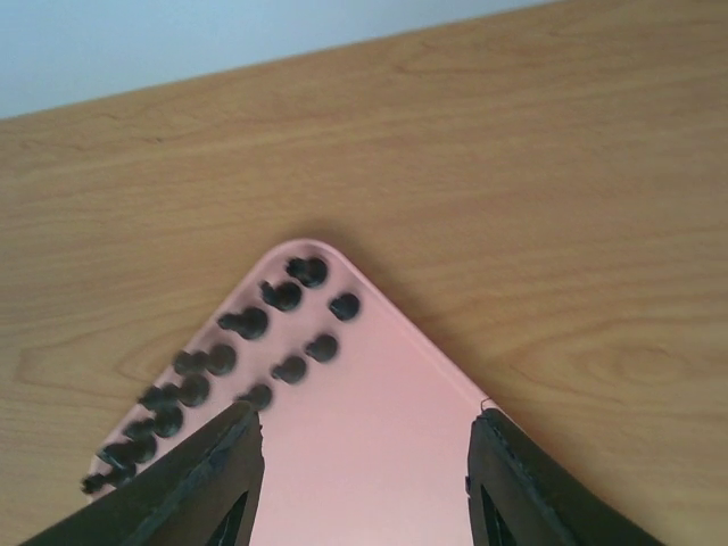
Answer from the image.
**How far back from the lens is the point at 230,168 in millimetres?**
286

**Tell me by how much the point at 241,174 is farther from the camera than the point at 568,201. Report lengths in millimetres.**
62

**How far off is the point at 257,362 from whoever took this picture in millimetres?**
258

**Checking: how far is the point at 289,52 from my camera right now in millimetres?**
282

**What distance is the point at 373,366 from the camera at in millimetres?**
238

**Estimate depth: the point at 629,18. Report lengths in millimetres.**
224

